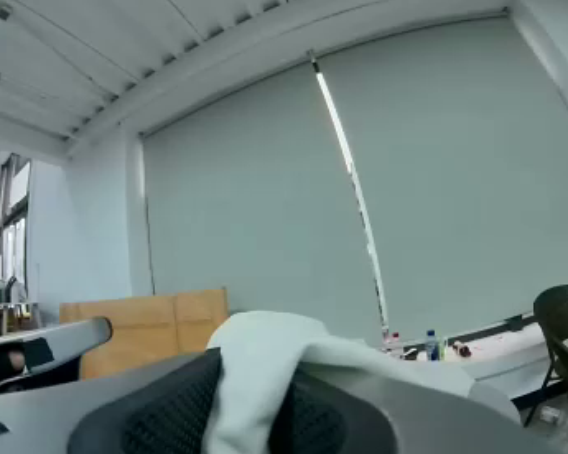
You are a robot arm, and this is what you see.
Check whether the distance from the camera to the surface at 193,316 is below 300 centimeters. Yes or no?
Yes.
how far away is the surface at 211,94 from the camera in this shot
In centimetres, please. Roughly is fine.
204 centimeters.
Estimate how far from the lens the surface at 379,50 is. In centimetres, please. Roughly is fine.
170 centimeters.
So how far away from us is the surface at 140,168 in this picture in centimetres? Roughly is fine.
218 centimeters.
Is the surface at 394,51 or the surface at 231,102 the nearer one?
The surface at 394,51.
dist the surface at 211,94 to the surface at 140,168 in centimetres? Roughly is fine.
102 centimeters.
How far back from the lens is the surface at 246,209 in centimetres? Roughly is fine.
183 centimeters.
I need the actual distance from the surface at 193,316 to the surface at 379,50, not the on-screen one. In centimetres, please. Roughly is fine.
243 centimeters.
